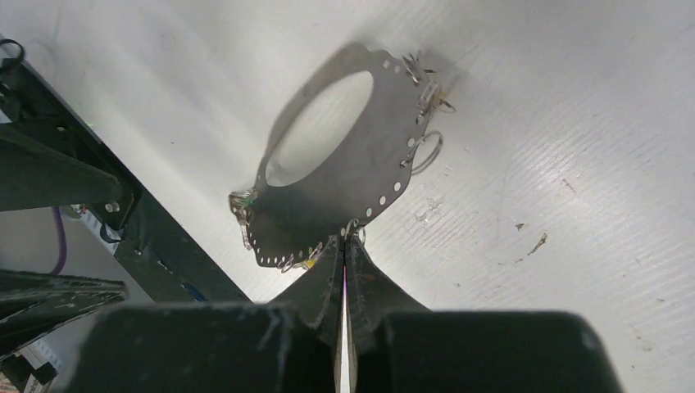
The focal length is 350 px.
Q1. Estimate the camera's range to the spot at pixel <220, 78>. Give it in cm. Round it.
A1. about 27 centimetres

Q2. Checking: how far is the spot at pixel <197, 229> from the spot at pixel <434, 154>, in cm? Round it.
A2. about 24 centimetres

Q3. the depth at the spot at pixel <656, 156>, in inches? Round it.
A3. about 7 inches

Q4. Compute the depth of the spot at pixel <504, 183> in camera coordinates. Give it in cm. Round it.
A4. about 21 centimetres

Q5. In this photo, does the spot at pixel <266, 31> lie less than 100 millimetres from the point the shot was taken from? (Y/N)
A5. N

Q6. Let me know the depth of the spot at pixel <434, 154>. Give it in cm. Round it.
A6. about 22 centimetres

